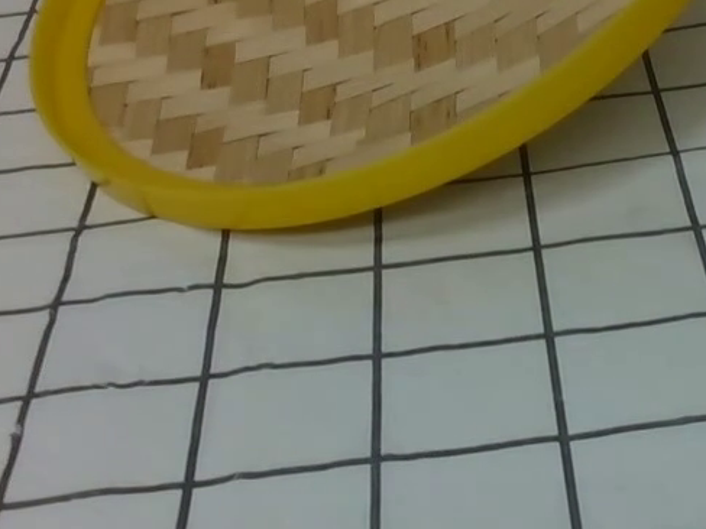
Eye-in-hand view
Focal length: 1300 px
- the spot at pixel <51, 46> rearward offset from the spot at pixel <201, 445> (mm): 158
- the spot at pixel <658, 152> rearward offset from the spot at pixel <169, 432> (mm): 62
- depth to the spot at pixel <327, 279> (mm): 393
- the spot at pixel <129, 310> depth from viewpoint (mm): 398
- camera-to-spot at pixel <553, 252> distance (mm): 383
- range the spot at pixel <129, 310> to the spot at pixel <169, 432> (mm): 58
